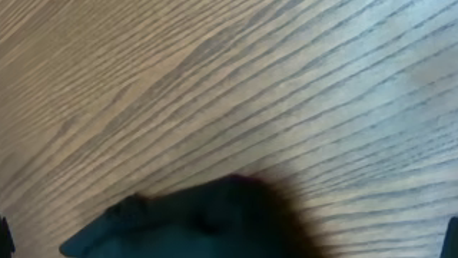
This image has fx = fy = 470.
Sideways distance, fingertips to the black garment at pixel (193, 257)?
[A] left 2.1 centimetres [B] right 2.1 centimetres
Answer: [A]
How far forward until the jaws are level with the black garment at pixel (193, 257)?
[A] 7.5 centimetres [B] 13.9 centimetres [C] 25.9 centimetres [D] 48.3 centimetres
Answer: [B]
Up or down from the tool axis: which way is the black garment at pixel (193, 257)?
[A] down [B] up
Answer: [A]
